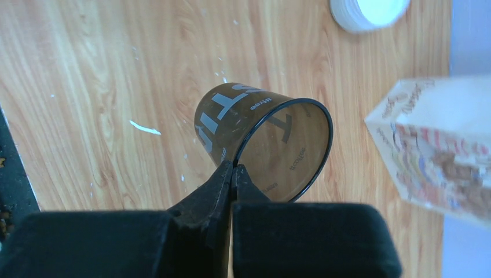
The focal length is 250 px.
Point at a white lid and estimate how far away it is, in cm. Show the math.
Pixel: (362, 15)
Edges: (333, 16), (400, 16)
Apparent span = 400 − 333 = 67 px
Real span ≈ 8.4 cm
Distance from the camera = focal length × real span ÷ apparent span = 250 × 8.4 ÷ 67 = 31.3 cm
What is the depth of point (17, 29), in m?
0.211
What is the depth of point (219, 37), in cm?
28.8
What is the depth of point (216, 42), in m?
0.288
